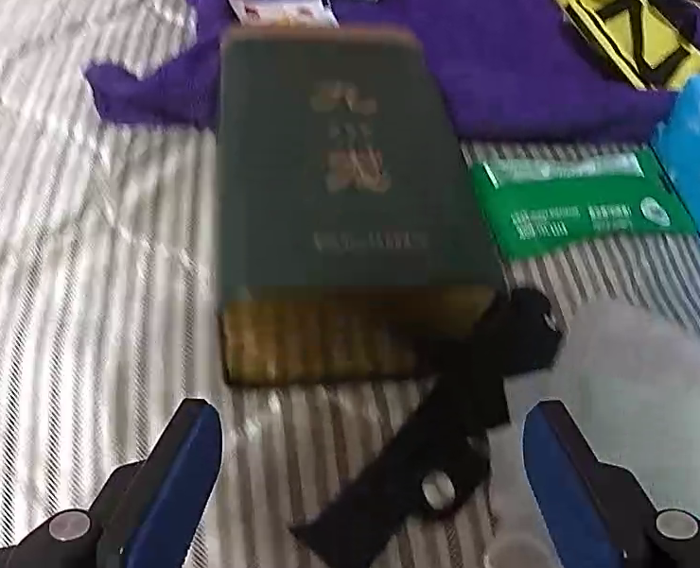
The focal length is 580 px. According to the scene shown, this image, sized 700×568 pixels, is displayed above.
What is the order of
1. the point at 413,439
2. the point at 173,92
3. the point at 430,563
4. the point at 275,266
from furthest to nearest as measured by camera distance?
the point at 173,92 → the point at 413,439 → the point at 430,563 → the point at 275,266

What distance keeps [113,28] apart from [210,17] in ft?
0.274

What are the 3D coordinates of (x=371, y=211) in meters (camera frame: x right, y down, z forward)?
(0.006, -0.020, 0.157)

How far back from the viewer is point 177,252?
0.216 m

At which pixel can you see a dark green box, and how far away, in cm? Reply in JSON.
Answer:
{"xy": [345, 192], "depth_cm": 15.9}

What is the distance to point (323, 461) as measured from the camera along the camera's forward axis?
0.182 m

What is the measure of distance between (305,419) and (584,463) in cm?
11.4

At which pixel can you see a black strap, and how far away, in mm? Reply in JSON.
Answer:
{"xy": [430, 456], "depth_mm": 187}

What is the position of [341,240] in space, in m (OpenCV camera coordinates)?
(-0.002, -0.011, 0.150)

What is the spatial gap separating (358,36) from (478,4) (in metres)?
0.180

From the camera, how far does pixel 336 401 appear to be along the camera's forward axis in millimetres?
194

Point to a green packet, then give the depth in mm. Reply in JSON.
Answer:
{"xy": [582, 201], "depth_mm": 258}

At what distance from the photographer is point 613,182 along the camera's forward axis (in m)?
0.271

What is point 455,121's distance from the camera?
0.253 metres

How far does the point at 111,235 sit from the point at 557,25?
30.4cm

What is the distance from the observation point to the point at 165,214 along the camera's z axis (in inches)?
8.85

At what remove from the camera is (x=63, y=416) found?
17.4 centimetres

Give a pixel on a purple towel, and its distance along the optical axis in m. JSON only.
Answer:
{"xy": [478, 22], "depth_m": 0.325}

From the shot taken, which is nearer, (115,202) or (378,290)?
(378,290)

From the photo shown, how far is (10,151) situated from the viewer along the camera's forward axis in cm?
22.9

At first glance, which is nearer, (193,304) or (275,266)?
(275,266)
